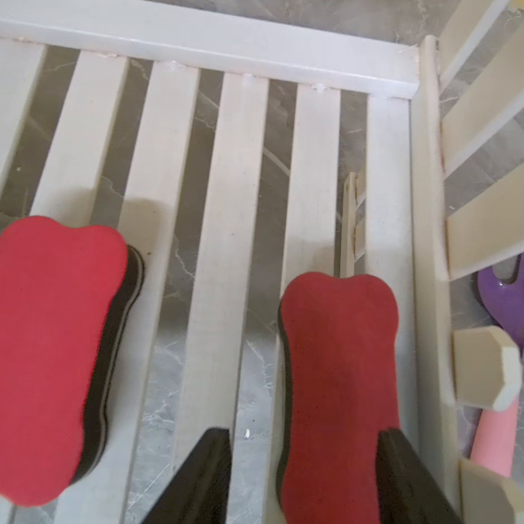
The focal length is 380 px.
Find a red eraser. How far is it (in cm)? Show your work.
Pixel: (336, 314)
Edge pixels: (286, 407), (397, 409)
Size in the image = sqrt((397 - 286)^2 + (409 - 407)^2) = 111 px
Real size: about 3.4 cm
Distance from the camera = focal length * real size / size in the image = 380 * 3.4 / 111 = 11.6 cm
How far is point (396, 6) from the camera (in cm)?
37.1
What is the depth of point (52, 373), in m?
0.103
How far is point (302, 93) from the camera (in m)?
0.165
